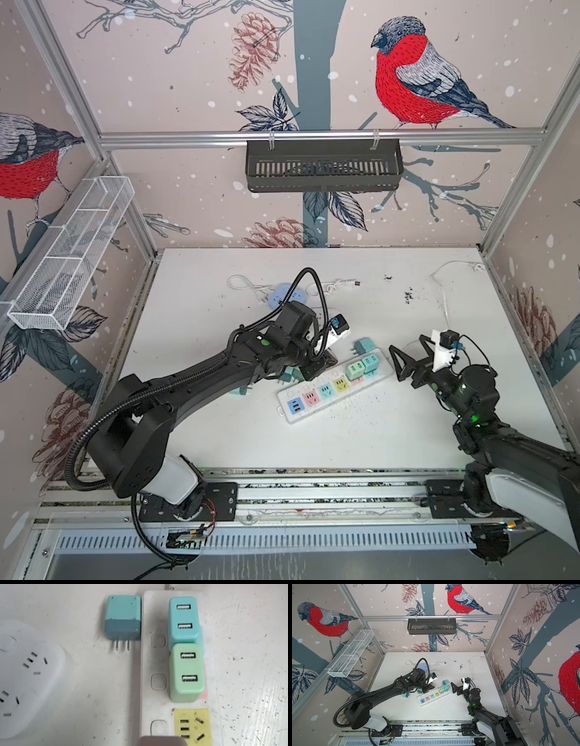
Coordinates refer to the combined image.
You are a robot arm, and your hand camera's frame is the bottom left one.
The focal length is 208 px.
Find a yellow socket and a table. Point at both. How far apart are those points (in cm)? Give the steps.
Yellow socket: at (193, 728), depth: about 19.4 cm
Table: at (283, 687), depth: about 24.1 cm
Gap across the image: about 11.4 cm
Depth gap = 24.1 - 19.4 = 4.7 cm
Straight-line distance = sqrt(gap across the image^2 + depth gap^2) = sqrt(11.4^2 + 4.7^2) = 12.3 cm
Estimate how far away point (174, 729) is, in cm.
19.4
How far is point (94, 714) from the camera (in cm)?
22.4
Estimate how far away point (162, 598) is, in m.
0.241
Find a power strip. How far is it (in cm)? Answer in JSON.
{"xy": [147, 660], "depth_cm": 21.5}
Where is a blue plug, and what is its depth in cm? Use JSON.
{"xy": [183, 619], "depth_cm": 18.1}
